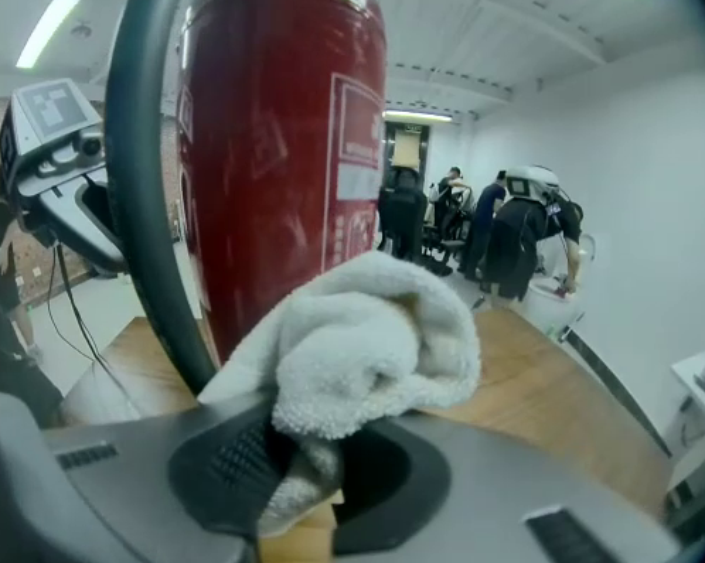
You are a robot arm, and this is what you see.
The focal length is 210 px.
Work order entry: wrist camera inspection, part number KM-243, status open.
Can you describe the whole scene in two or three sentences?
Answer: A bunched white cloth is held at a grey and black gripper in front of a large, shiny red cylinder with a printed label. A wooden surface lies below, and several people in dark clothes are busy in the white-walled room behind. Another device with a patterned marker on it is visible at the left.
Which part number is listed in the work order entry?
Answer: The part number listed is KM-243.
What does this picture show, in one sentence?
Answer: It shows a close view from a gripper with a crumpled white cloth in front of a red cylinder, in a room where people are working in the background.
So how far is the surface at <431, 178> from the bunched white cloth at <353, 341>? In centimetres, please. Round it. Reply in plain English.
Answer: The estimated distance from the bunched white cloth at <353, 341> to the surface at <431, 178> is 509 cm.
